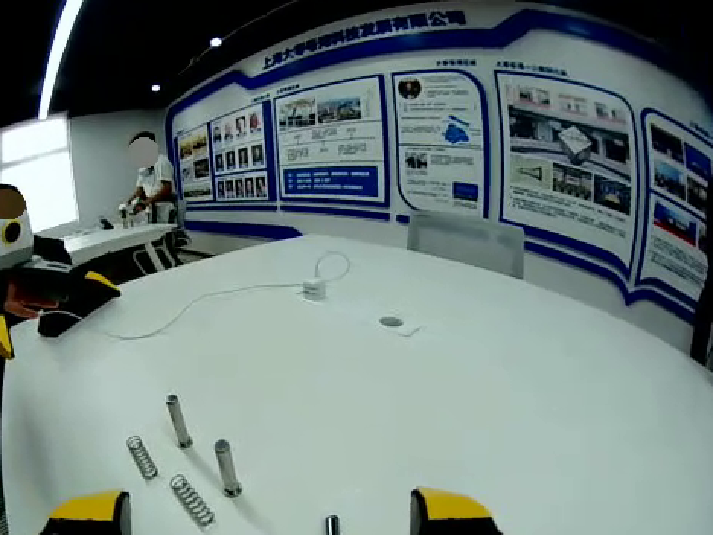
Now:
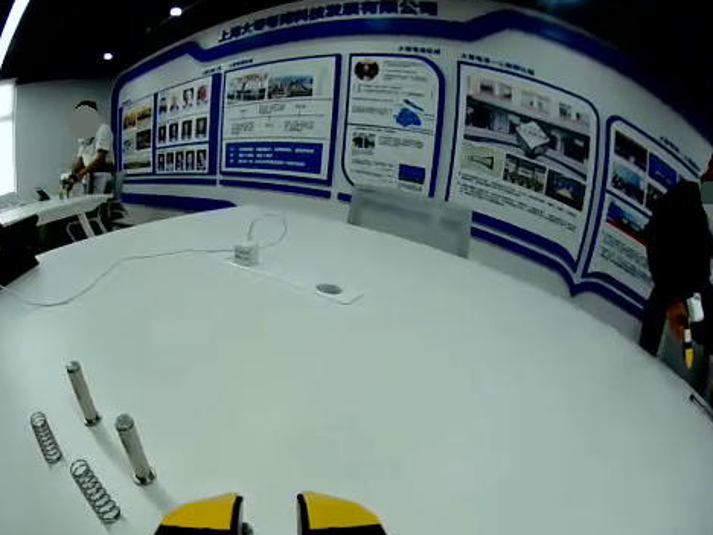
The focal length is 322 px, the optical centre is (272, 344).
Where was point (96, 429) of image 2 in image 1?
[188, 450]
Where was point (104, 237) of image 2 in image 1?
[178, 270]
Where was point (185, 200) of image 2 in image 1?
[248, 226]
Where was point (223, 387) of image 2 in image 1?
[299, 416]
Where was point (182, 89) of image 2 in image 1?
[233, 117]
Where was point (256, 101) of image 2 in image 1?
[308, 126]
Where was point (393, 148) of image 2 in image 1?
[445, 166]
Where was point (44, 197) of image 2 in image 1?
[108, 226]
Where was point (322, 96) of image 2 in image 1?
[370, 118]
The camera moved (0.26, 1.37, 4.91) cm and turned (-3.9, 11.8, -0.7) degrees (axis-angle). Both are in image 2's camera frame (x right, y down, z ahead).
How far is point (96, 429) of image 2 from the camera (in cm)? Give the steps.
In image 1: (188, 450)
Lens distortion: too large to triangulate
Estimated depth ≈ 23.0 cm
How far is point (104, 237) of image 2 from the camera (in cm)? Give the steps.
In image 1: (178, 270)
Lens distortion: too large to triangulate
Estimated depth ≈ 77.7 cm
